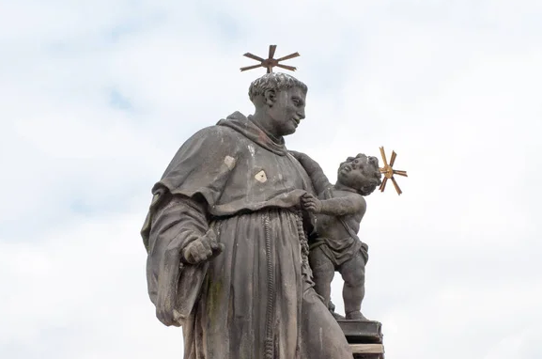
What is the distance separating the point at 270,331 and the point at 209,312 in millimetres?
550

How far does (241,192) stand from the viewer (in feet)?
35.0

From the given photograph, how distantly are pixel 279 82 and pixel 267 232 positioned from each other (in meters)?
1.53

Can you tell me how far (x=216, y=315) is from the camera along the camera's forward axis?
10.1 m

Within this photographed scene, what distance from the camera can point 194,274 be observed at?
395 inches

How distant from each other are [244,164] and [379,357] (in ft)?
6.88

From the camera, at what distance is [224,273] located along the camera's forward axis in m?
10.2

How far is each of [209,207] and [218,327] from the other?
3.58 feet

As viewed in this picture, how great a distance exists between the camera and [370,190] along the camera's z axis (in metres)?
11.4

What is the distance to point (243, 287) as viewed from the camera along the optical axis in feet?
33.3

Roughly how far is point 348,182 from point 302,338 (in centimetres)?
176

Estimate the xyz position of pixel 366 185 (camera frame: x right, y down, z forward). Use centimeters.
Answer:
(90, 6, 1135)

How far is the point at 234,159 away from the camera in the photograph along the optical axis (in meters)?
10.8

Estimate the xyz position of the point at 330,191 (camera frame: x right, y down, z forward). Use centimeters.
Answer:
(55, 11, 1131)

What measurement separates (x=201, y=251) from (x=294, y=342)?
112 cm

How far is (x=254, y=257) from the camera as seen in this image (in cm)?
1030

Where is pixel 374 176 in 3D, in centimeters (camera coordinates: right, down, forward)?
(97, -3, 1137)

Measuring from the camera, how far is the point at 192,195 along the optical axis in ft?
34.2
